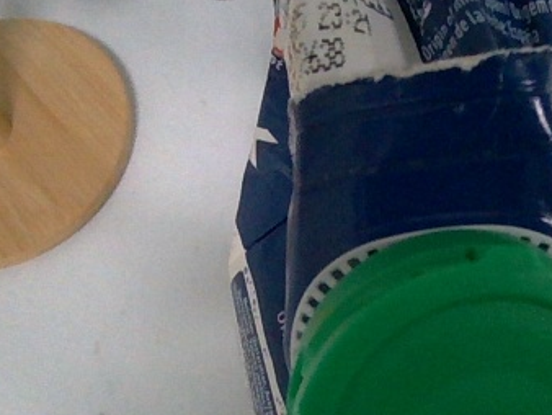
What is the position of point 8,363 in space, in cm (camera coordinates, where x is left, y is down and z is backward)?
(10.9, 6.4, -28.2)

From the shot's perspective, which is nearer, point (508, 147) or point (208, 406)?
point (508, 147)

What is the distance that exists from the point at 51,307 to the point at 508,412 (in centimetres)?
26.1

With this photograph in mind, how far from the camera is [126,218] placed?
0.984ft

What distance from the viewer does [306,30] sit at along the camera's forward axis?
0.074m

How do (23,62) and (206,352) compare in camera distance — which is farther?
(23,62)

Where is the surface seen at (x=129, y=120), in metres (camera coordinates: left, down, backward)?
(0.065, -0.040, -0.307)

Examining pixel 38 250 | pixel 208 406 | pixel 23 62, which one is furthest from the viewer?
pixel 23 62

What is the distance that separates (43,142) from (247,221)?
8.16 inches

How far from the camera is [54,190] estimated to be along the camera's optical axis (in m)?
0.295

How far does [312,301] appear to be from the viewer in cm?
6.9

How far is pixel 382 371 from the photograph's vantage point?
0.186 ft

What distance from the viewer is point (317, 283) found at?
0.069m

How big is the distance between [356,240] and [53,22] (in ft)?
0.993

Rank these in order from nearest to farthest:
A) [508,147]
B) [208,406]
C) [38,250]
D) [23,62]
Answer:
[508,147] → [208,406] → [38,250] → [23,62]

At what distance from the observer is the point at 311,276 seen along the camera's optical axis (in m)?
0.070

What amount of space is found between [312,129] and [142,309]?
0.744 ft

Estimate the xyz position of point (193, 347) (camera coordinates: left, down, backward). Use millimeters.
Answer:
(33, 57, -274)

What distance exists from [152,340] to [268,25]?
162mm

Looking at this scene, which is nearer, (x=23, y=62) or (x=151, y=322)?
(x=151, y=322)

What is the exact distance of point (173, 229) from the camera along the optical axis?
295 mm

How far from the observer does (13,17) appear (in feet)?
1.149
